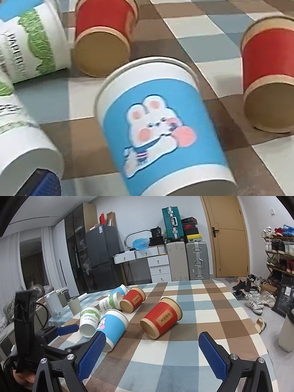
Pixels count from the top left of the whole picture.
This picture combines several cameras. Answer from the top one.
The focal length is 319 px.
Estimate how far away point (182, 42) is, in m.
0.38
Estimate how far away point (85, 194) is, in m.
0.19
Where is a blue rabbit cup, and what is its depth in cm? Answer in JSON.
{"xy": [161, 141], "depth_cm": 15.5}
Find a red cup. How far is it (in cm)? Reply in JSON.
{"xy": [279, 78], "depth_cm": 22.2}
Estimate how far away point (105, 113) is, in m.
0.18
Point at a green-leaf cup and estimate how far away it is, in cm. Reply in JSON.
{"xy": [24, 52], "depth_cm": 25.6}
